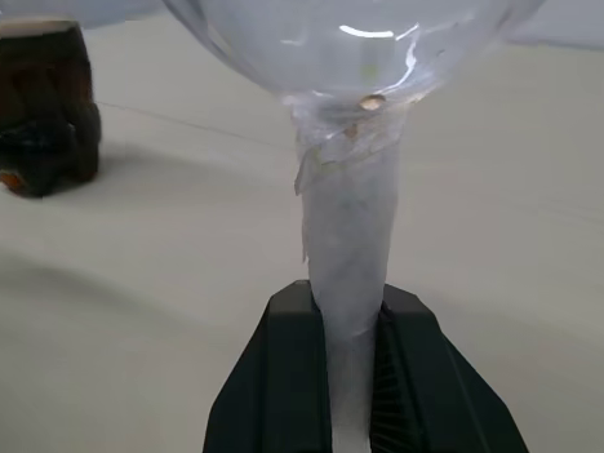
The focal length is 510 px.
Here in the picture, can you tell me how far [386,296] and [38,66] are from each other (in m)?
0.255

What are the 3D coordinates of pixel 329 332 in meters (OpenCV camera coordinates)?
(0.004, 0.016, 0.078)

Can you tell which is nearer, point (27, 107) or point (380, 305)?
point (380, 305)

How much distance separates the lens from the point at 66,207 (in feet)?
0.950

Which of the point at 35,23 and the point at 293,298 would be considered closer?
the point at 293,298

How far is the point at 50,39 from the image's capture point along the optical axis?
0.873 ft

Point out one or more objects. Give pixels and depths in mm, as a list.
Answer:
- dark drink (31,112): 268 mm

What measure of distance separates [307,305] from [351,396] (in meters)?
0.017

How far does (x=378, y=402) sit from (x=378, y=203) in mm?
29

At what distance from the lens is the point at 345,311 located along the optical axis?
0.077 m

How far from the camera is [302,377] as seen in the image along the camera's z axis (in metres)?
0.064

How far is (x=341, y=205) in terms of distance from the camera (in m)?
0.074

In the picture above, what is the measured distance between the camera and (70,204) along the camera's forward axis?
0.292 meters

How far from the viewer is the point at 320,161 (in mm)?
73

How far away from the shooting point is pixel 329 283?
3.02 inches

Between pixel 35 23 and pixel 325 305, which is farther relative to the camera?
pixel 35 23

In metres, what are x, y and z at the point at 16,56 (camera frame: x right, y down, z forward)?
(-0.144, -0.086, 0.254)

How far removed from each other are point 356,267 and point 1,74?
0.821ft
